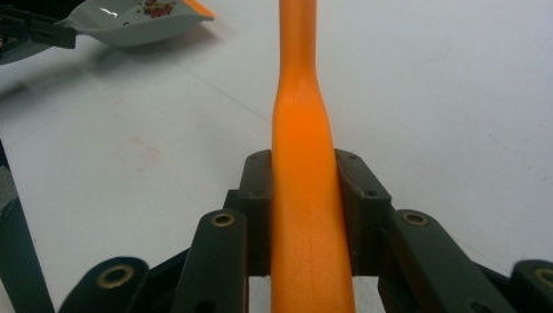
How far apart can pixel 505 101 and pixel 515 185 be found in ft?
0.258

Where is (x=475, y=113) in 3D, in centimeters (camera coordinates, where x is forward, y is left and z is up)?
(22.1, -15.3, 3.3)

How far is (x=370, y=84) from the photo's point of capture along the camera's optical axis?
262 millimetres

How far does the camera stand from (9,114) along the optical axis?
0.335m

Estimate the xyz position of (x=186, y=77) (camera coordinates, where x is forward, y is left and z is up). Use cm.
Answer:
(32.2, 10.1, 8.8)

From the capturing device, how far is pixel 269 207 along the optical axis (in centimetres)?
7.8

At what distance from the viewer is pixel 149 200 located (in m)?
0.222

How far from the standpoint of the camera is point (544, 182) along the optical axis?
0.178 metres

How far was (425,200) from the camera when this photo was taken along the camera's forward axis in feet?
0.604

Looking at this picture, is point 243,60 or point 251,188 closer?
point 251,188

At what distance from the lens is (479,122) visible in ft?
0.704

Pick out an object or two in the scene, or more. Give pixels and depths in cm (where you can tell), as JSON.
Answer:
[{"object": "brush handle", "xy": [303, 158], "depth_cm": 9.4}, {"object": "dustpan", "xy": [137, 19]}]

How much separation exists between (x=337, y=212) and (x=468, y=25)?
0.309 meters

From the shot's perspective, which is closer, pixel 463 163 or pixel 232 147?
pixel 463 163

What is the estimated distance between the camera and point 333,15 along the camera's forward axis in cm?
35.0

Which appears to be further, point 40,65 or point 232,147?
point 40,65

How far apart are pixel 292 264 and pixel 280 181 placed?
0.085 feet
